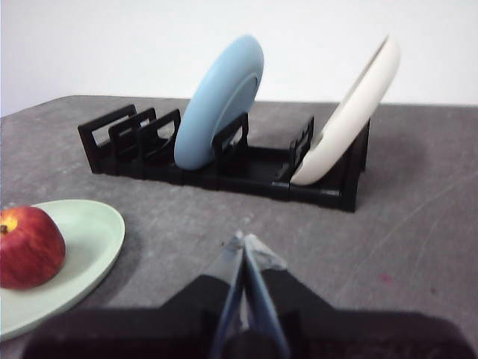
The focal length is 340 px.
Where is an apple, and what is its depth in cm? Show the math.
Pixel: (29, 247)
Opposite edges: (32, 206), (32, 287)
Apparent size = 287 - 206 = 81 px
Actual size ~ 7.3 cm
Depth = focal length * actual size / apparent size = 340 * 7.3 / 81 = 30.6 cm
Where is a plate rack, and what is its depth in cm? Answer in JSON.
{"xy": [246, 168], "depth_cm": 49.7}
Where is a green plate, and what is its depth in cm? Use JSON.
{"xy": [90, 232], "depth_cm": 38.8}
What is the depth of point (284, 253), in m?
0.338
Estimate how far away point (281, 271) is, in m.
0.100
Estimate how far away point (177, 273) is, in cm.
32.5
